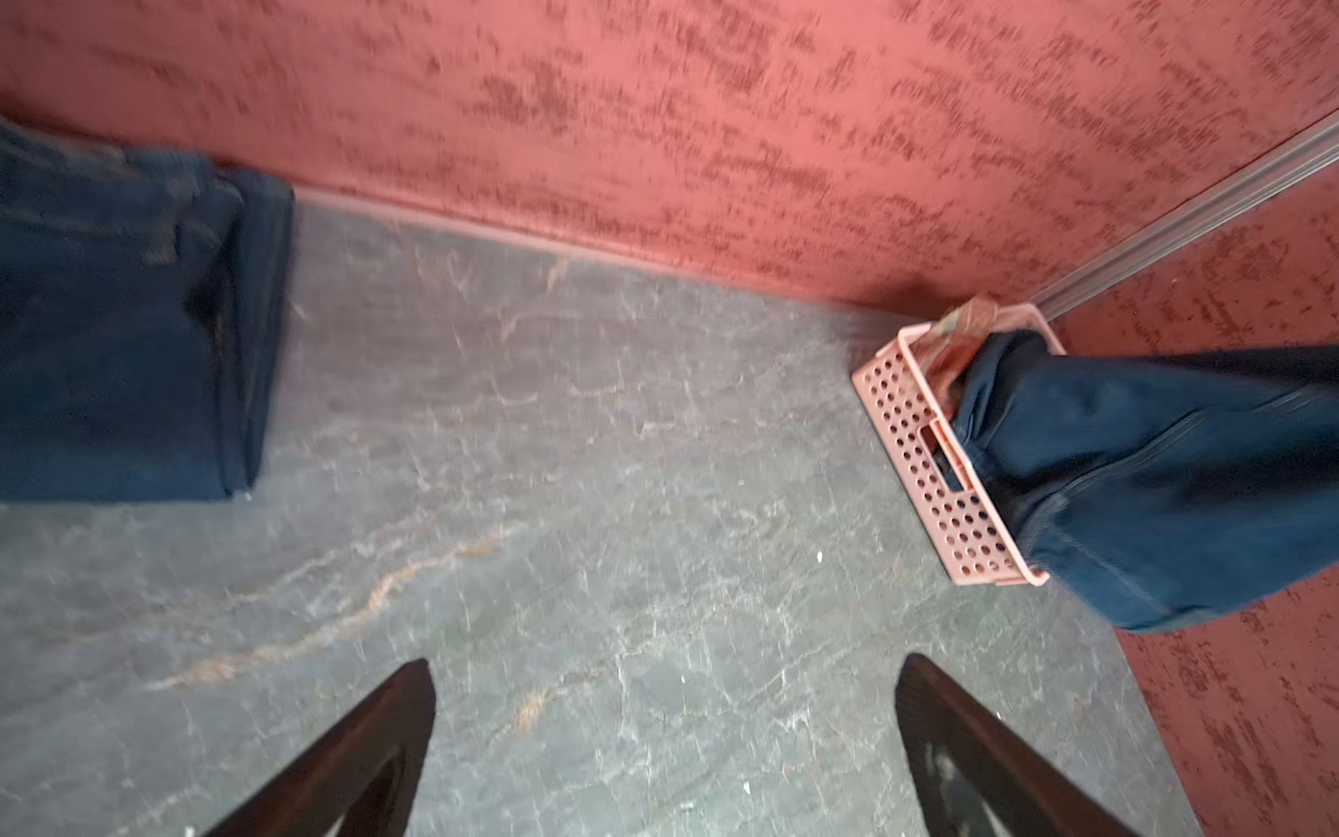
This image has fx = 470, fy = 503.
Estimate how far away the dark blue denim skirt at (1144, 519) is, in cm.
38.7
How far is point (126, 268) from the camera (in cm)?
25.7
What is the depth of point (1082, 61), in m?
0.378
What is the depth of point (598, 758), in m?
0.298
